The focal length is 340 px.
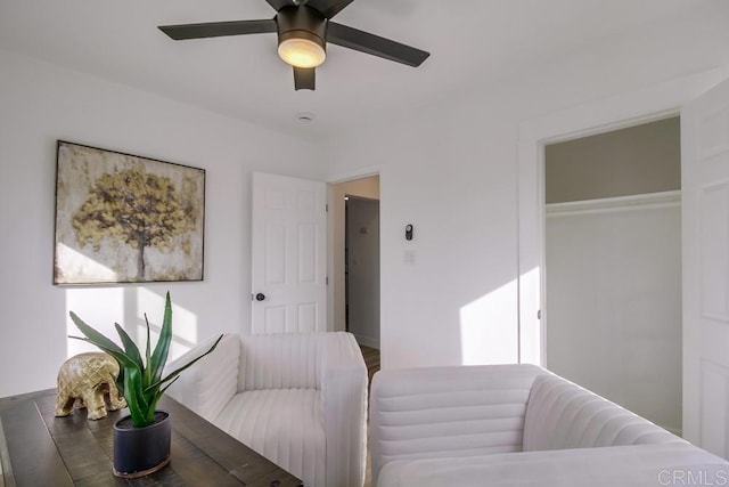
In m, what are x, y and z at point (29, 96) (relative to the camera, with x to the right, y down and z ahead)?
(-2.12, -0.93, 2.12)

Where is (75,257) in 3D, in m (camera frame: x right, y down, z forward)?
(-1.92, 0.09, 2.23)

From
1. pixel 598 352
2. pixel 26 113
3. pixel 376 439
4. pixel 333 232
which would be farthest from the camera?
pixel 333 232

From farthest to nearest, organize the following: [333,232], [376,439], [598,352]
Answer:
[333,232] → [598,352] → [376,439]

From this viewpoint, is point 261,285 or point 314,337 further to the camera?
point 261,285

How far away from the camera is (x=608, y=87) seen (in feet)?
6.21

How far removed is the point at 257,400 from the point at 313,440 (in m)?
0.46

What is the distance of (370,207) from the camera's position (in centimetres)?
513

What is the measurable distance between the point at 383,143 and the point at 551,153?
149cm

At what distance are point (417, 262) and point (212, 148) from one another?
6.64 feet

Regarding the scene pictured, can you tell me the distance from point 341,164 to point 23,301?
102 inches

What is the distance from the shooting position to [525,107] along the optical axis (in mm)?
2238

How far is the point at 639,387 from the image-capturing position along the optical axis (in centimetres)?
239

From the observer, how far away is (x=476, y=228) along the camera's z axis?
95.4 inches

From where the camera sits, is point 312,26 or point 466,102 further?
point 466,102

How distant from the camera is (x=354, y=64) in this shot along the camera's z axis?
2.16 metres

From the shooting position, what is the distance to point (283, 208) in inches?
127

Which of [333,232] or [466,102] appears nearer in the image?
[466,102]

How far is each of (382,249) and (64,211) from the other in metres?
2.28

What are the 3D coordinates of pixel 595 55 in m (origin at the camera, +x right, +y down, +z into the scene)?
(1.33, -1.09, 1.94)

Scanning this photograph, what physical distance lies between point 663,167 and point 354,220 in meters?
3.71

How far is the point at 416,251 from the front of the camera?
276cm

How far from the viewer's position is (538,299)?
83.7 inches
